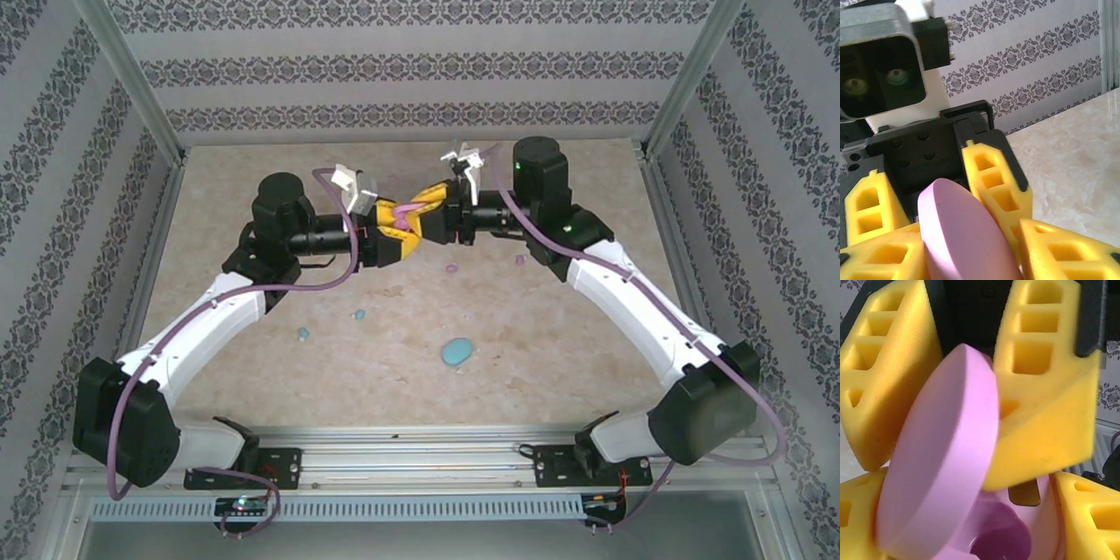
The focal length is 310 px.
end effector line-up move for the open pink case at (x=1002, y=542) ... right by 0.007 m, down by 0.002 m
